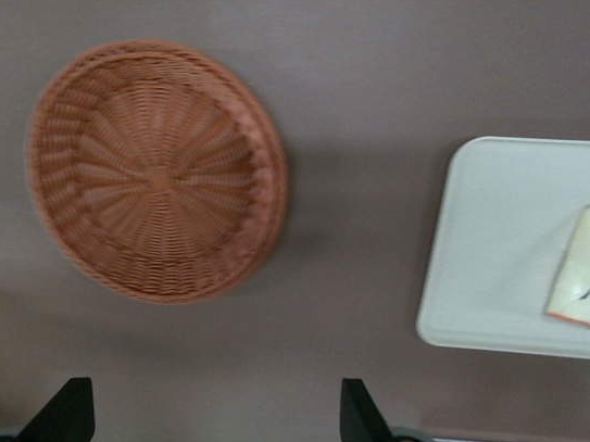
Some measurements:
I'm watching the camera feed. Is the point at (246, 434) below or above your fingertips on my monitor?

In the photo, the point at (246, 434) is below the fingertips.

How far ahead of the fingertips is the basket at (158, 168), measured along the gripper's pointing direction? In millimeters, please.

Still 352 mm.

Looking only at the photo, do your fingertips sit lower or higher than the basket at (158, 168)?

In the photo, the fingertips appear lower than the basket at (158, 168).

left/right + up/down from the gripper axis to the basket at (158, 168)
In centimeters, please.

Move 10 cm to the left and 9 cm up.

